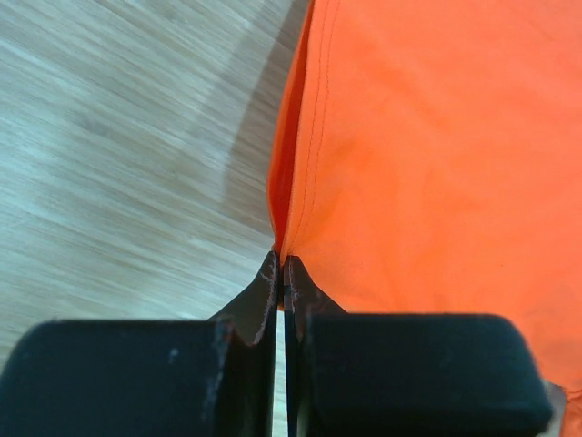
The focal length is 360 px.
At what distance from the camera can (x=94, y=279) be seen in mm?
193

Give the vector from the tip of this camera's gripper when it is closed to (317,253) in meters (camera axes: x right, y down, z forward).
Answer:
(0.019, 0.002, 0.069)

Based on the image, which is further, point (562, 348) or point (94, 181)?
point (562, 348)

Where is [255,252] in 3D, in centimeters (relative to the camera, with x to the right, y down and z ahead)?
(-2.3, 2.0, 21.9)

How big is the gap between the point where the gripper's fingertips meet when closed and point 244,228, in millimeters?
71

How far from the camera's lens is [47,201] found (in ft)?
0.587

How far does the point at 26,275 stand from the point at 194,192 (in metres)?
0.095

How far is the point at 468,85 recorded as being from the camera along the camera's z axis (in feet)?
0.747

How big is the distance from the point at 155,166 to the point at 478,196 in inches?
8.21

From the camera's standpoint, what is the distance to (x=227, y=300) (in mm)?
220

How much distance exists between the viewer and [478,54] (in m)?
0.225

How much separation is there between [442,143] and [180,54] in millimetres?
166

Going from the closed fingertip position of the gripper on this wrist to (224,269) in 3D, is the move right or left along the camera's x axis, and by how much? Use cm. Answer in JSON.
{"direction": "left", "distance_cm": 3.7}

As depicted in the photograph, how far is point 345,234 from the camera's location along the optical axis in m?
0.223

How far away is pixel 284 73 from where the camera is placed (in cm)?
20.5

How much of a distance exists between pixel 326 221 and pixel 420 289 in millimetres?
86

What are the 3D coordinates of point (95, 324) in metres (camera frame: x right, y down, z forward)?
(-0.019, 0.010, 0.034)

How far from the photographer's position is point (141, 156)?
0.189m

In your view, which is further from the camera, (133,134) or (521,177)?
(521,177)

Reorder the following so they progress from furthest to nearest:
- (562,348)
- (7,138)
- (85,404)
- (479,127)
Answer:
(562,348), (479,127), (7,138), (85,404)

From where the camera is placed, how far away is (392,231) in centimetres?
23.2

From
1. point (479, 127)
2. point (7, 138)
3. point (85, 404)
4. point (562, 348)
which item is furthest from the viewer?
point (562, 348)

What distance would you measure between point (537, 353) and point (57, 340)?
344 mm

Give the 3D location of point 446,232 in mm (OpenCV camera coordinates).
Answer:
(106, 8, 243)

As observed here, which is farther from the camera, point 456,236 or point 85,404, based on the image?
point 456,236

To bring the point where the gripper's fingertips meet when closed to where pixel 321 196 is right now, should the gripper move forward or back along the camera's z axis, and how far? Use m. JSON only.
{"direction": "forward", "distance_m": 0.065}

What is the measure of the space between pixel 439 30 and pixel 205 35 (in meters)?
0.140
